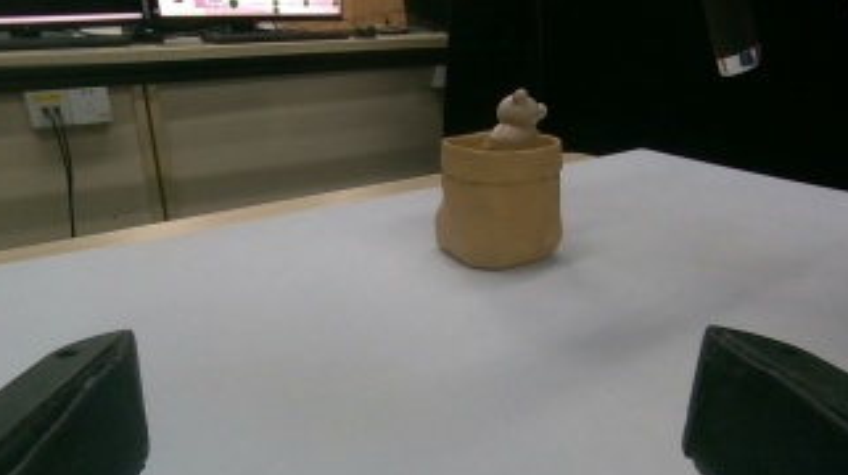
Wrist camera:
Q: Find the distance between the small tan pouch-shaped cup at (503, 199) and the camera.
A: Approximately 36 cm.
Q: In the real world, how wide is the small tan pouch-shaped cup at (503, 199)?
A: It measures about 7 cm.
